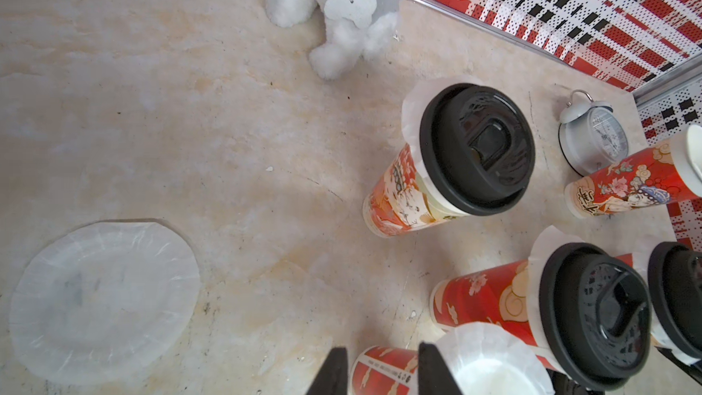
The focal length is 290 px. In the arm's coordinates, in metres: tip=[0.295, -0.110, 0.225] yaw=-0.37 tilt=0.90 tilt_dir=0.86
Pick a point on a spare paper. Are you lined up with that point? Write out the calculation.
Spare paper: pixel (105, 298)
Going straight down, the gripper lands at: (297, 328)
Error right in the image ≈ -0.154 m
Error up in the image ≈ 0.024 m
Image right, in the arm's axes = (cos(yaw), sin(yaw)) = (cos(-0.37), sin(-0.37)) = (0.932, -0.362)
Image up, in the arm's axes = (-sin(yaw), cos(yaw)) = (0.362, 0.932)
Move = error right · image right + error up · image up = -0.154 · (0.932, -0.362) + 0.024 · (0.362, 0.932) = (-0.135, 0.078) m
Goal = tip + move = (0.295, -0.110) + (-0.135, 0.078) = (0.160, -0.032) m
Distance to move = √((-0.135)² + 0.078²) = 0.156 m
Lined up (within 0.02 m)? 0.156 ≥ 0.02, so no
